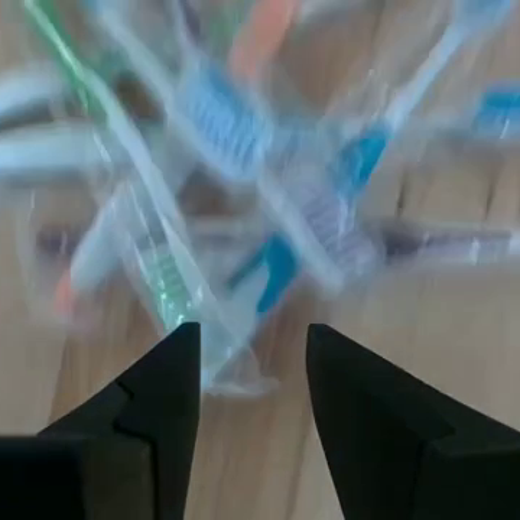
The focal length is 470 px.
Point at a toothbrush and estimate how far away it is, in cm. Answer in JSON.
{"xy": [41, 152], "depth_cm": 14.0}
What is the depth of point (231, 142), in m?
0.111
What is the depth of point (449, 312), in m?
0.142
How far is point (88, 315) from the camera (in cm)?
14.4
